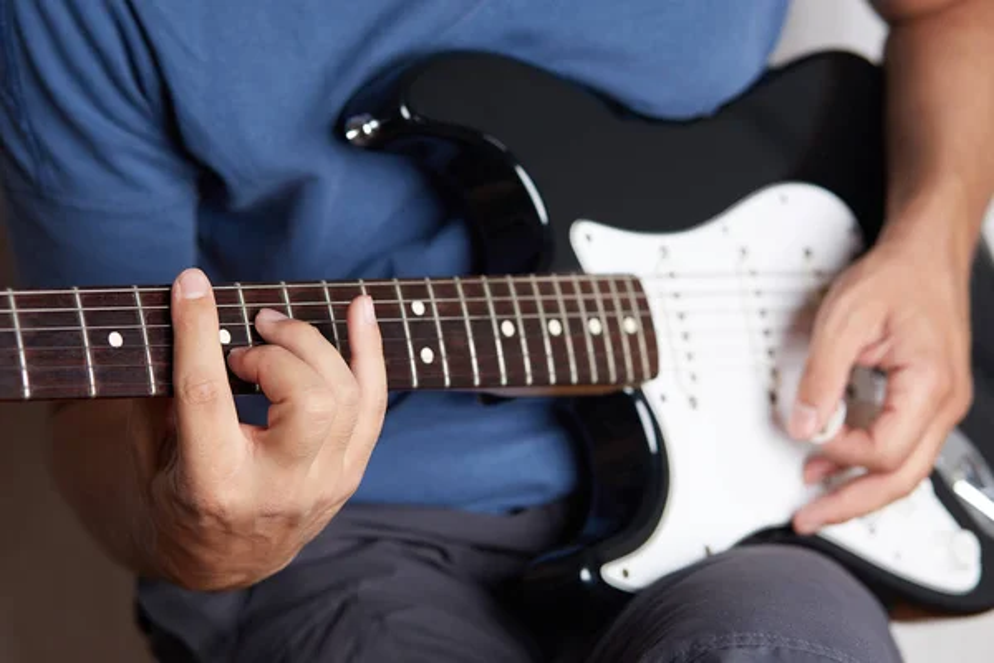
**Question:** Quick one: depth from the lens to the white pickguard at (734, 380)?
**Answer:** 89.9 cm

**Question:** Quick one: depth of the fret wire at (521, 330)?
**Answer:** 81.1 cm

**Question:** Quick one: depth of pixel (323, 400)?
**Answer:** 71.9 cm

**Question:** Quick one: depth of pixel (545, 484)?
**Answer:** 91.0 cm

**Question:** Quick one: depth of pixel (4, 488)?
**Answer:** 108.2 cm

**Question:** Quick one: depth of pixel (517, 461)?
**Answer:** 90.6 cm

